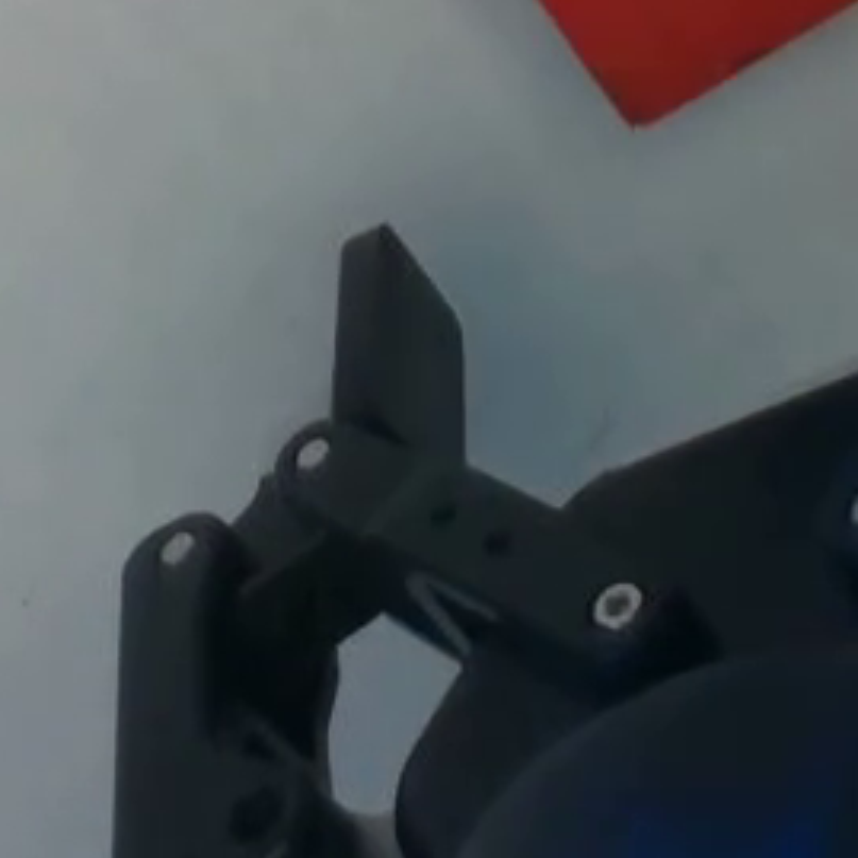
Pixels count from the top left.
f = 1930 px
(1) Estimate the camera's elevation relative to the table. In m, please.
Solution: 0.286 meters
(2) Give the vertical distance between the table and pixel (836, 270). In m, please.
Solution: 0.000 meters
